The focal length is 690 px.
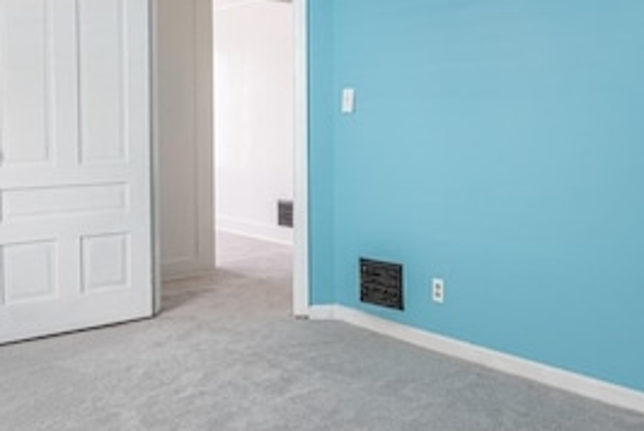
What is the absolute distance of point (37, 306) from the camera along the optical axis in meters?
4.09

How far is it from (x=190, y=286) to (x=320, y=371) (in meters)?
2.11

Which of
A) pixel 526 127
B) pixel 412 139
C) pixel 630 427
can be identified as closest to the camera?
pixel 630 427

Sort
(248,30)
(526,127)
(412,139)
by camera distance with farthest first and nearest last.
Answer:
(248,30)
(412,139)
(526,127)

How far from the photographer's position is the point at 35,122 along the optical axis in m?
3.96

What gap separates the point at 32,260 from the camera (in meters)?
4.06

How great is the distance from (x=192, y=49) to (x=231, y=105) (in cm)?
213

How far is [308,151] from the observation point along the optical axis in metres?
4.06

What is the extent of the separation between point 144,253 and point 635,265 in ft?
9.21

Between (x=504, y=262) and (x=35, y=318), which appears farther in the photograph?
(x=35, y=318)

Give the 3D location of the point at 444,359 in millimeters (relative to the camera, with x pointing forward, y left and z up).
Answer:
(3356, -603, -683)

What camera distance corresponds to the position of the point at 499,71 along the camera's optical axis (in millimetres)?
3020

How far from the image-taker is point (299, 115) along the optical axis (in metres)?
4.05

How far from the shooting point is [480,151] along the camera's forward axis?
3.17m

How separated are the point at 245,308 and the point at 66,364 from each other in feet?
3.62

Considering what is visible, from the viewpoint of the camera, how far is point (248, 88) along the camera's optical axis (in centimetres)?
742

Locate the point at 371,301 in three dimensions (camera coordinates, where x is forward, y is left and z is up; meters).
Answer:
(3.88, -0.30, -0.46)

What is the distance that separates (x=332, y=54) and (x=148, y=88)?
1061mm

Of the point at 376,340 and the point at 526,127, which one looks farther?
the point at 376,340

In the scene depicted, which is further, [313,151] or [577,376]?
[313,151]

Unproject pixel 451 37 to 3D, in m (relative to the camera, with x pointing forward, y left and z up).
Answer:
(3.25, -0.63, 0.87)

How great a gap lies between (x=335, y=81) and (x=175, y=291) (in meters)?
1.93

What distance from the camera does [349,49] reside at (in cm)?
387
